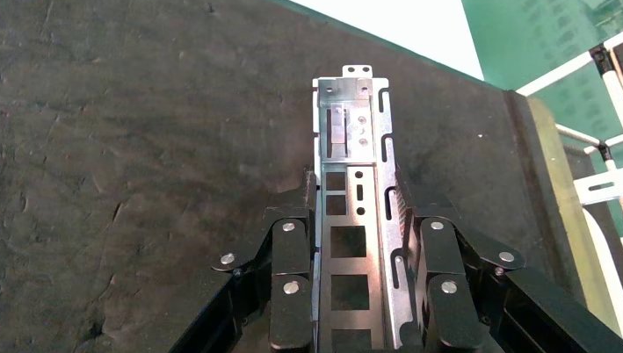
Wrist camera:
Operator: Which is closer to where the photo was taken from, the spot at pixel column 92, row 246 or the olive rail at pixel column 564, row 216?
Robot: The spot at pixel column 92, row 246.
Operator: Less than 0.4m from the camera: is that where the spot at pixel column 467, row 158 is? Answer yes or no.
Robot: Yes.
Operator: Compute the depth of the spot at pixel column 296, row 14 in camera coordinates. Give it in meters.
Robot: About 0.222m.
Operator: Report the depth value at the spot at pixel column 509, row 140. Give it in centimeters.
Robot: About 30.4cm.
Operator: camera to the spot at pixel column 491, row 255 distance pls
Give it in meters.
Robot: About 0.107m.
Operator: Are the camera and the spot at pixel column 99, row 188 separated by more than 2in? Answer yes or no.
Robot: Yes.
